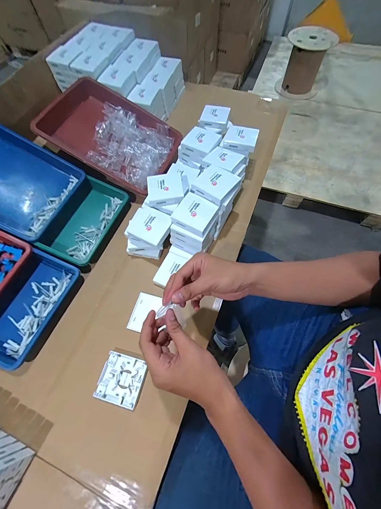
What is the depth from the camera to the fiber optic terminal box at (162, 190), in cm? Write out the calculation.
Edges: (147, 194), (184, 194)
Real span across the view ≈ 9.2 cm
Span in the image = 184 - 147 = 37 px
Focal length ≈ 230 px
Depth = focal length * real span / span in the image = 230 * 9.2 / 37 = 57.2 cm
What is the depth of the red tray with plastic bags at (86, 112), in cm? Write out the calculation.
Edges: (51, 102), (165, 171)
Real span across the view ≈ 39.4 cm
Span in the image = sqrt((165 - 51)^2 + (171 - 102)^2) = 133 px
Depth = focal length * real span / span in the image = 230 * 39.4 / 133 = 68.1 cm
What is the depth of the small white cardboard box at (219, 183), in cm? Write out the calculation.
Edges: (200, 173), (234, 191)
Real span across the view ≈ 9.2 cm
Span in the image = sqrt((234 - 200)^2 + (191 - 173)^2) = 38 px
Depth = focal length * real span / span in the image = 230 * 9.2 / 38 = 55.7 cm
